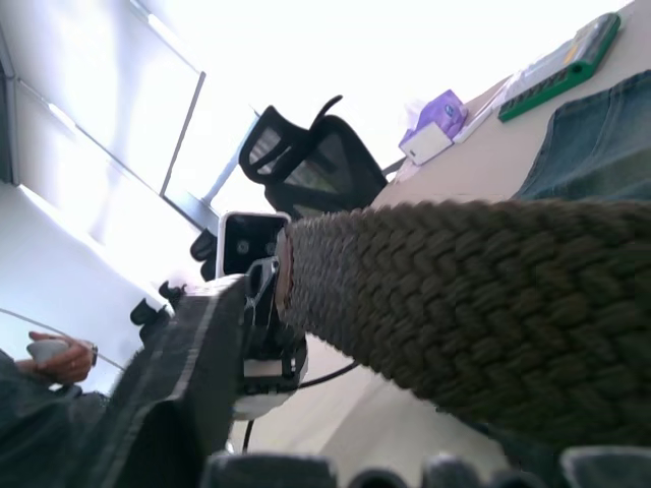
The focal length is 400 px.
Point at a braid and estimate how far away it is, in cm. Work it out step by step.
Pixel: (488, 284)
Edge pixels: (463, 203), (463, 419)
Span in pixels = 419 − 203 = 216 px
Real span ≈ 3.8 cm
Distance = focal length × real span / span in pixels = 400 × 3.8 / 216 = 7.0 cm
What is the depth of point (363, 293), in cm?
8.4
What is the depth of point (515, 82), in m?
0.625
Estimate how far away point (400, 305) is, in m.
0.077
